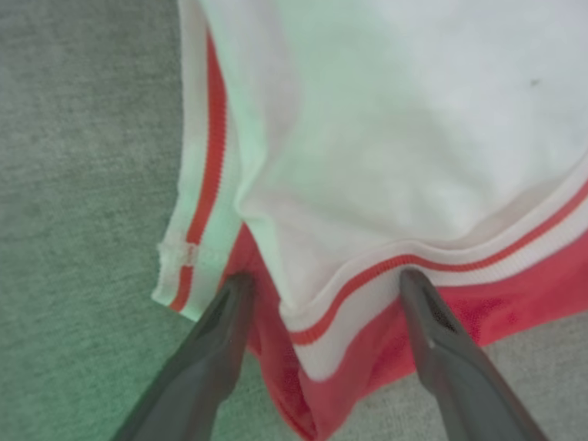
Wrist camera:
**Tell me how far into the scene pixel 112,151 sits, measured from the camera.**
8.3 centimeters

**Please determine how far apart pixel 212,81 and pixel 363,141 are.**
3.3 centimeters

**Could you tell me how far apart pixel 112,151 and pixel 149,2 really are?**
3.0 centimeters

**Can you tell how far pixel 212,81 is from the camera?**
8.0 centimeters

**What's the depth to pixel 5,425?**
9.3 centimeters

